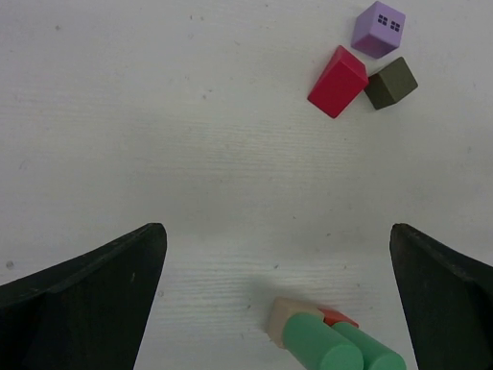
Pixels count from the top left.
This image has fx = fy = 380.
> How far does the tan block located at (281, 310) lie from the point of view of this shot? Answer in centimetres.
27.0 cm
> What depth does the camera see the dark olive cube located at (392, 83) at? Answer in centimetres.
29.8 cm
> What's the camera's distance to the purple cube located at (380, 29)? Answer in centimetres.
29.4 cm
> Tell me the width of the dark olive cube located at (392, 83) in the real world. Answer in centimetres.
3.9 cm
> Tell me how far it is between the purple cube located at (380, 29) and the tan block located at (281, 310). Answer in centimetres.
22.9 cm
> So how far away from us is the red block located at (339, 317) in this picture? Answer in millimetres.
282 mm
